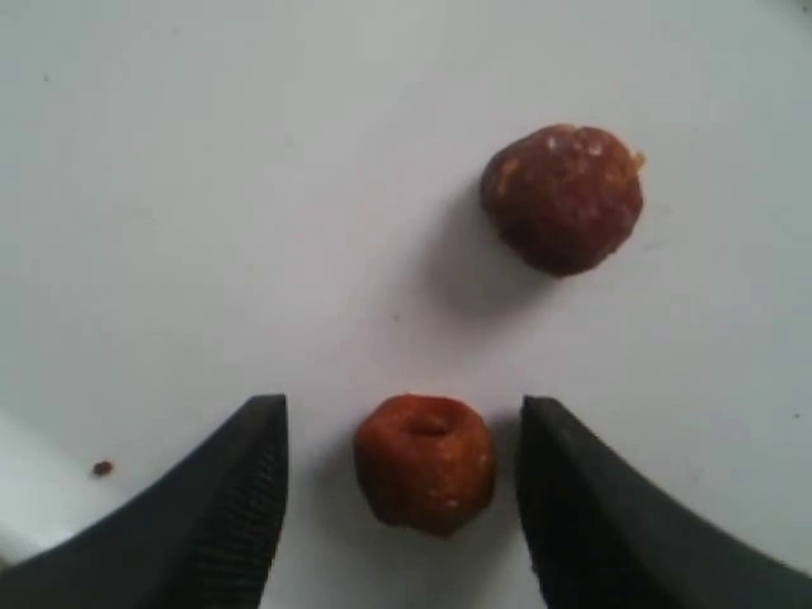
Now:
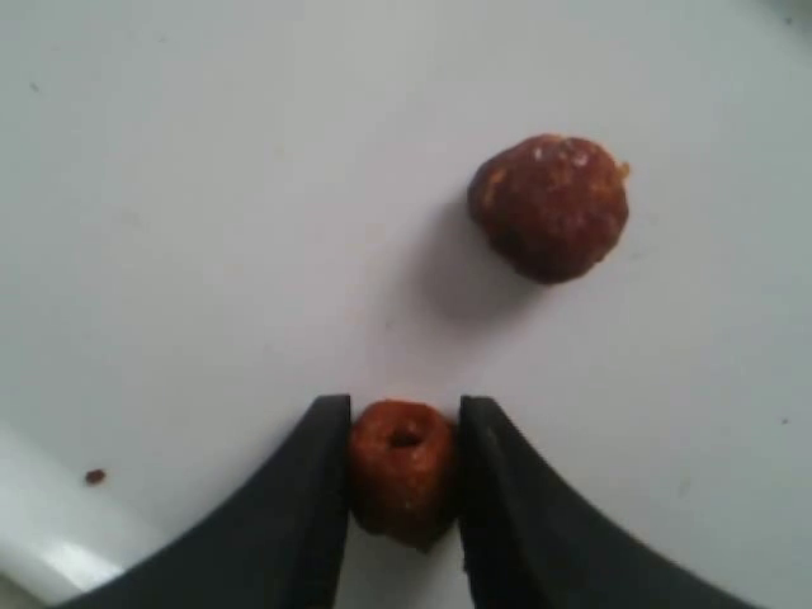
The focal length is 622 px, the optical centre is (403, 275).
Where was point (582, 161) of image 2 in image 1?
[597, 151]
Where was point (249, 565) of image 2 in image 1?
on the gripper
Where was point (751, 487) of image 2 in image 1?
[765, 484]
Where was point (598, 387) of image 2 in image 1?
[610, 382]
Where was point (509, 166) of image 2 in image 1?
[522, 156]
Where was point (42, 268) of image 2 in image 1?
[44, 261]
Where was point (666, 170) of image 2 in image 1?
[679, 161]
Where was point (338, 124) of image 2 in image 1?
[345, 115]
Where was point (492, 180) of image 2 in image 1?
[506, 170]
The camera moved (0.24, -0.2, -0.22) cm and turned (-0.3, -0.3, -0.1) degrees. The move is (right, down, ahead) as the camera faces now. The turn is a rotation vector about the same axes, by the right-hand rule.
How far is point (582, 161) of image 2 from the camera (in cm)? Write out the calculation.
Match in image 1: (597, 151)
Lens distortion: small
With the camera's turn undone = (597, 151) rotated by (0.3, 0.3, 0.1) degrees = (601, 148)
Disparity in x = 601 - 582 = 19 px
Pixels from centre = 601 - 403 = 198 px
Depth = (focal length * move right - pixels from centre * move ahead) / disparity = (622 * 0.24 - 198 * (-0.22)) / 19 = (149.28 - (-43.56)) / 19 = 192.84 / 19 = 10.1 cm
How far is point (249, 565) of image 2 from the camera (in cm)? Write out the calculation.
Match in image 1: it moves with the camera, so can't triangulate
Depth by eye ≈ 6.5 cm
